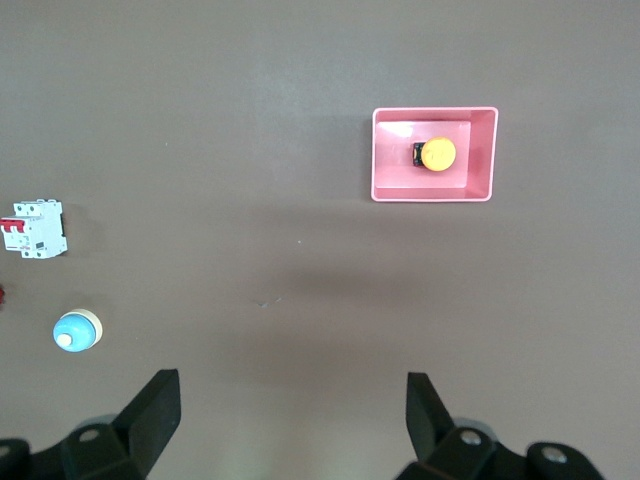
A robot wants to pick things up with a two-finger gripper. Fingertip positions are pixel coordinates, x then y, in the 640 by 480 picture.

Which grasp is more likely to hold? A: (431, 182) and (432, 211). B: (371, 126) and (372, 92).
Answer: A

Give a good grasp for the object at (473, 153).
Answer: [[427, 124], [428, 101]]

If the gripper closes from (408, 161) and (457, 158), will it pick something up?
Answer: Yes

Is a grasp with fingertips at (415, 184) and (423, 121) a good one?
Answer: Yes

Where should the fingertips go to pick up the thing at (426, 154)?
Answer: [[431, 178], [434, 129]]

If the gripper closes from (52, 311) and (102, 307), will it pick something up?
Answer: No

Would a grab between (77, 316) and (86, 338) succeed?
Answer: No

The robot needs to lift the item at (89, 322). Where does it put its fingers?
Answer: [[64, 307], [98, 348]]

